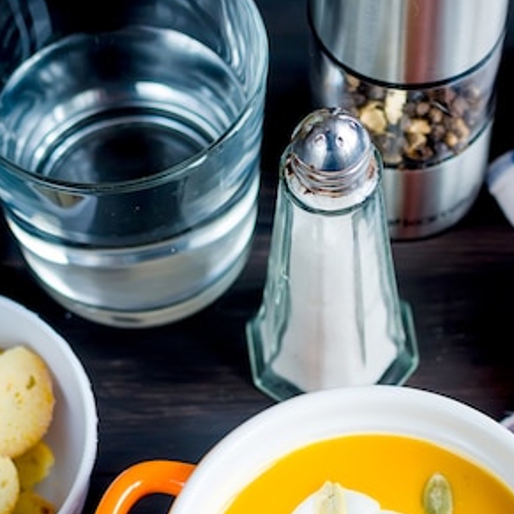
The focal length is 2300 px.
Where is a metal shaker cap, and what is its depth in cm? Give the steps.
Location: (331, 152)
Endpoints: (302, 120), (361, 186)
Span in pixels = √((361 - 302)² + (186 - 120)²) = 89 px
Real span ≈ 2.5 cm
Depth = focal length · real span / span in pixels = 2300 · 2.5 / 89 = 64.6 cm
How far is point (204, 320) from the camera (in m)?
0.747
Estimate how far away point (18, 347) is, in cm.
71.1
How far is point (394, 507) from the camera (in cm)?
65.8
